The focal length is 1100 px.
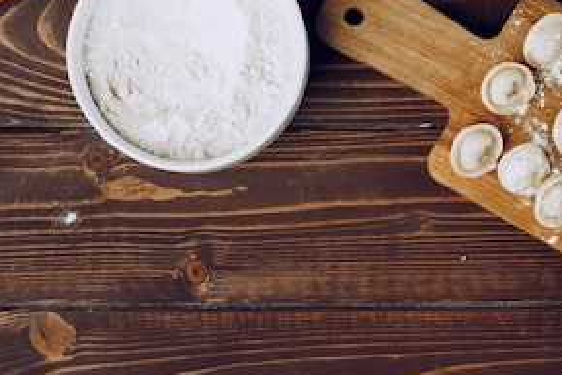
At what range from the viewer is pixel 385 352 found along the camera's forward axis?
739 mm

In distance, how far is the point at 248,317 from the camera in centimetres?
75

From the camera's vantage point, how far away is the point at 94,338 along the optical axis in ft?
2.50

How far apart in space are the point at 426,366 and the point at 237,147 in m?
0.20

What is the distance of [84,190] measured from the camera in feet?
2.51

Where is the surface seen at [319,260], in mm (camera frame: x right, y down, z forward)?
(26, 50, 745)

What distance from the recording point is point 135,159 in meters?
0.71

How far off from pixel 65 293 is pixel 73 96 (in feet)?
0.44

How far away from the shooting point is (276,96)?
0.70 meters

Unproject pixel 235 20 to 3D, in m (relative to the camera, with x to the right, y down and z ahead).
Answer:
(-0.03, -0.10, 0.70)

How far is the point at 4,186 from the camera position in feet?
2.53

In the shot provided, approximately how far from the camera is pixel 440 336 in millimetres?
735

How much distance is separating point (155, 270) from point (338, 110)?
0.17 m

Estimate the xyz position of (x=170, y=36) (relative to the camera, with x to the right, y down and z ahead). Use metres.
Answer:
(-0.07, -0.10, 0.71)

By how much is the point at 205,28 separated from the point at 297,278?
18 centimetres

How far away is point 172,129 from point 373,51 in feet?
0.46

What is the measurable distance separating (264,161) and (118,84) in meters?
0.11

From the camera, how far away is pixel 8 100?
773 mm
